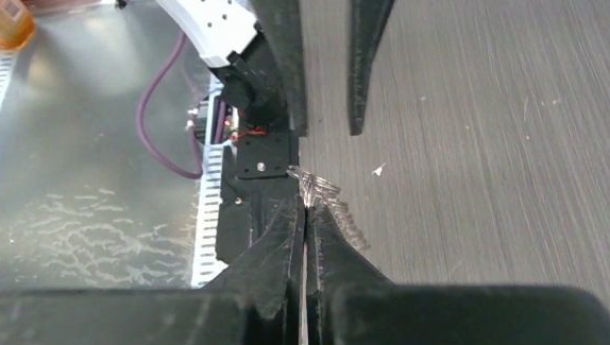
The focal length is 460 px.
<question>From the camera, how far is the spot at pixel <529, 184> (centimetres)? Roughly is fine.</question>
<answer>The camera is 53 cm from the spot at pixel <529, 184>.</answer>
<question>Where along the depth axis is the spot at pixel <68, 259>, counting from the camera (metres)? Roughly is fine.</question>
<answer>It's roughly 0.58 m from the lens.</answer>
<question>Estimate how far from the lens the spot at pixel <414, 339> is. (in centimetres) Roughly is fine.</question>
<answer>About 3 cm.</answer>
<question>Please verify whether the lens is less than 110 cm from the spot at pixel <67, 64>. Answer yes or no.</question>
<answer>Yes</answer>
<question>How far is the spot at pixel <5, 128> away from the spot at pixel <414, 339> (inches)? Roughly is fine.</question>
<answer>Straight line: 32 in.</answer>
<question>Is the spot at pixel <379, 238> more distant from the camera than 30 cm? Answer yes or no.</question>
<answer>Yes</answer>
